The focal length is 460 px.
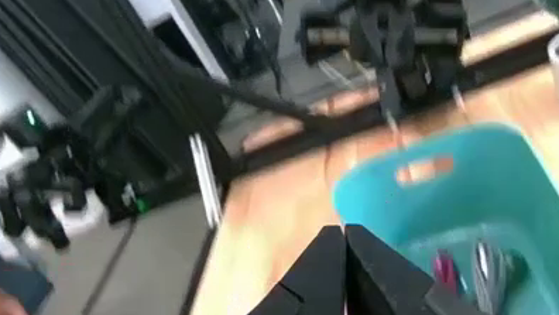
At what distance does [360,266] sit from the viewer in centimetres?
8.2

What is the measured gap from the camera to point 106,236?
2899 mm

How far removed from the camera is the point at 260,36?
143.56 inches

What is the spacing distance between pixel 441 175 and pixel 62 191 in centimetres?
61.4

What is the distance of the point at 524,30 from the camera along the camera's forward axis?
77.1 cm

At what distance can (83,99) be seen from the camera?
9.596ft

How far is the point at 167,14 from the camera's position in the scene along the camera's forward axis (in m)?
3.532

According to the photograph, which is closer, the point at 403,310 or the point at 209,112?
the point at 403,310

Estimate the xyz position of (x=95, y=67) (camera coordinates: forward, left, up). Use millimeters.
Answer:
(2875, 1133, 556)

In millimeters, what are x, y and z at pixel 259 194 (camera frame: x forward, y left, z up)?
(763, 33, -61)

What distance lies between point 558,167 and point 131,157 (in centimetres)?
296.7

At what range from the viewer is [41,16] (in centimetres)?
267.4

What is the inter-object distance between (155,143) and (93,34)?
788 mm

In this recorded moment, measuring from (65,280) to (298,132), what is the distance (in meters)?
2.375

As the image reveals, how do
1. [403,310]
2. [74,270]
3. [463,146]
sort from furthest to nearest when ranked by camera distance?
[74,270] → [463,146] → [403,310]

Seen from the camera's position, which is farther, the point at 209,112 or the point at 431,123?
the point at 209,112

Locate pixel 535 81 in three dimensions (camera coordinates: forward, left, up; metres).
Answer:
(0.642, -0.372, 0.111)

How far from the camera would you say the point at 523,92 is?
636 millimetres

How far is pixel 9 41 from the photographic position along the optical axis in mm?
2718

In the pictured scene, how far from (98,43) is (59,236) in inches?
97.59

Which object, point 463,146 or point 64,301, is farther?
point 64,301

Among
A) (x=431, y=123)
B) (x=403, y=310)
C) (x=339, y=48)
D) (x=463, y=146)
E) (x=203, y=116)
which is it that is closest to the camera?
(x=403, y=310)

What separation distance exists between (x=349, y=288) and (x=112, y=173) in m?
0.864
